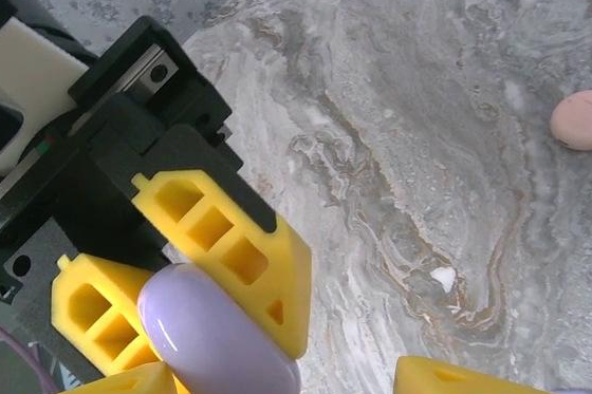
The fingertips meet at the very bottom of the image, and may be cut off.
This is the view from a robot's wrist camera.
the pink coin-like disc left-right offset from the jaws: right: 23 cm
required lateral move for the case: left
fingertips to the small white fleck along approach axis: 22 cm
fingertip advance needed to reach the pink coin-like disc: 25 cm
